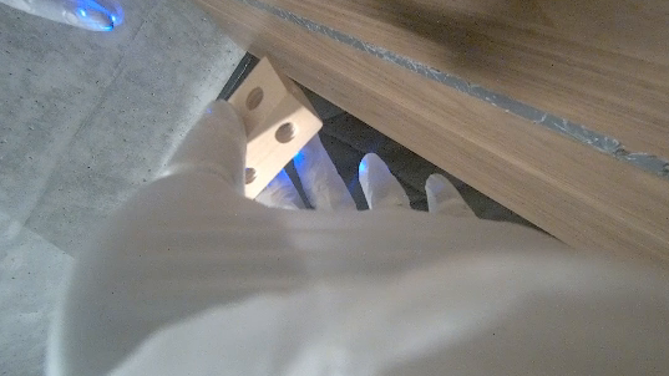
### Which object has the greater depth, the surface at (41, 82) or the surface at (520, 122)?
My answer is the surface at (41, 82).

### Work out whether the surface at (399, 74) or the surface at (13, 167) is the more distant one.
The surface at (13, 167), it's more distant.

### What's the distance between the surface at (90, 34) and the surface at (41, 116)?
approx 20cm

